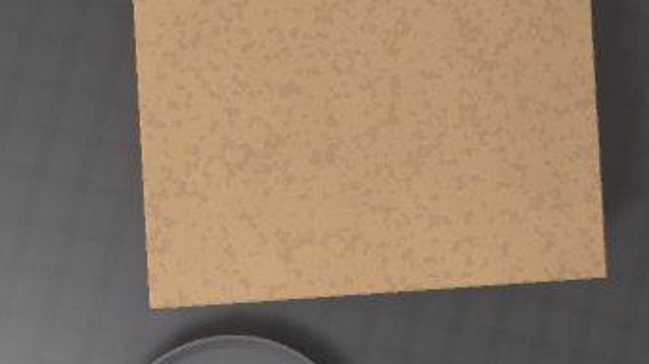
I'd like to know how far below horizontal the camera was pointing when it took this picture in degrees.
82

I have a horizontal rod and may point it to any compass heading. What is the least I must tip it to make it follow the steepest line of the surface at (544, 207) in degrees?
0

